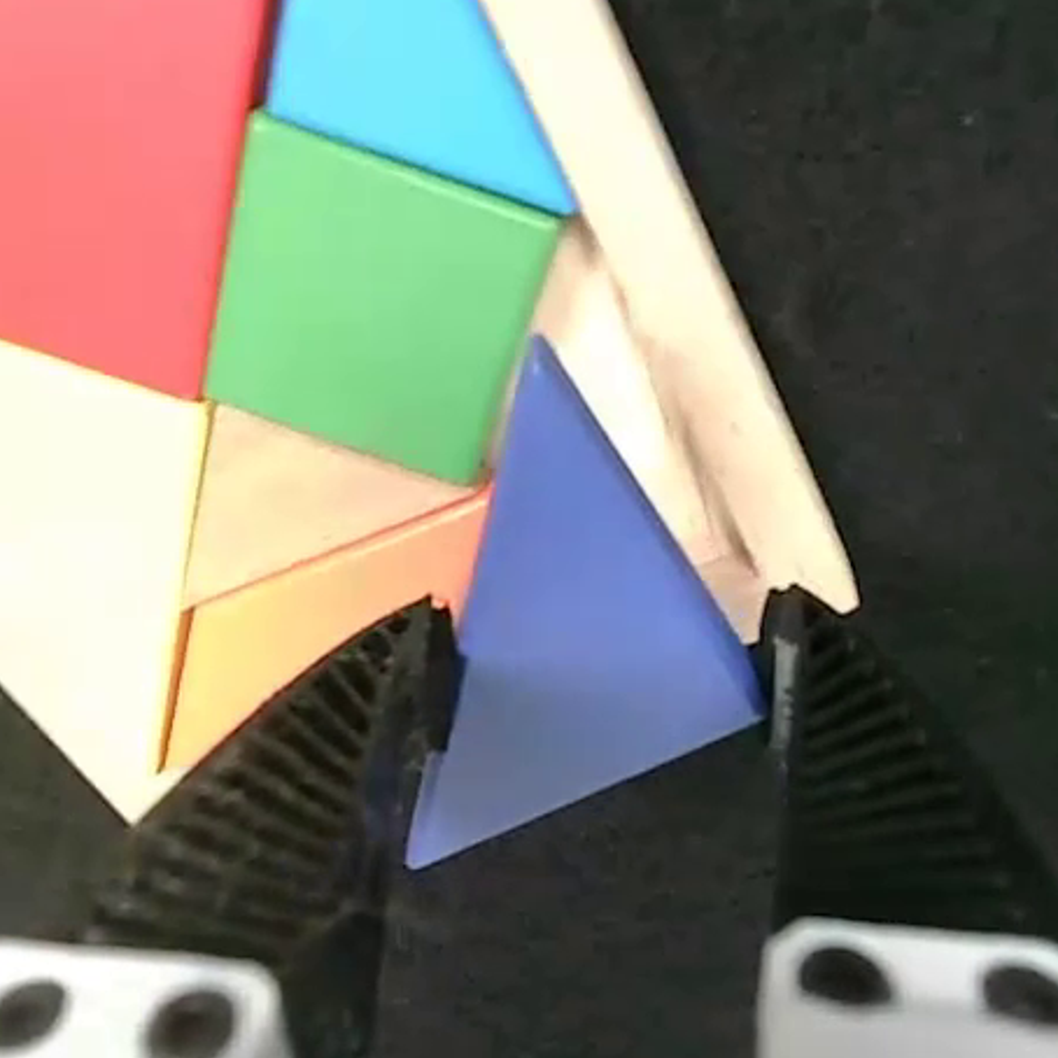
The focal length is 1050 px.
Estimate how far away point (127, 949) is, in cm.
7.9
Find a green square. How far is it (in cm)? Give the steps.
Position in the image: (378, 297)
Endpoints: (318, 436), (410, 167)
Apparent span = sqrt((410 - 318)^2 + (436 - 167)^2) = 284 px
True span: about 3.5 cm
Distance = focal length * true span / apparent span = 1050 * 3.5 / 284 = 12.9 cm
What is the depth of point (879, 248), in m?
0.123
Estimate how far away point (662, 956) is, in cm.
18.9
